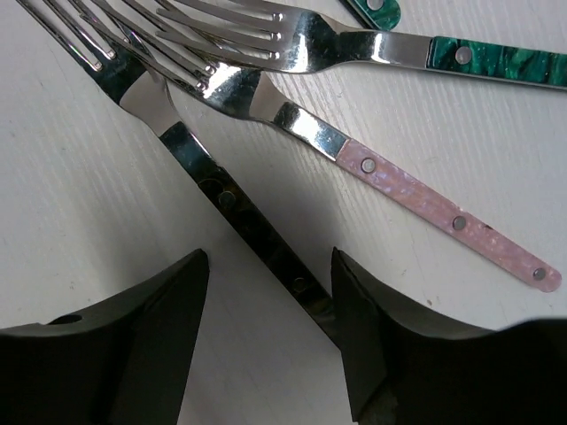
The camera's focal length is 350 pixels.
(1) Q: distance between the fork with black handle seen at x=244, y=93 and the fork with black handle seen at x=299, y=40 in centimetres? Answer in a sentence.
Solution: The 3D distance between the fork with black handle seen at x=244, y=93 and the fork with black handle seen at x=299, y=40 comes to 2.9 cm.
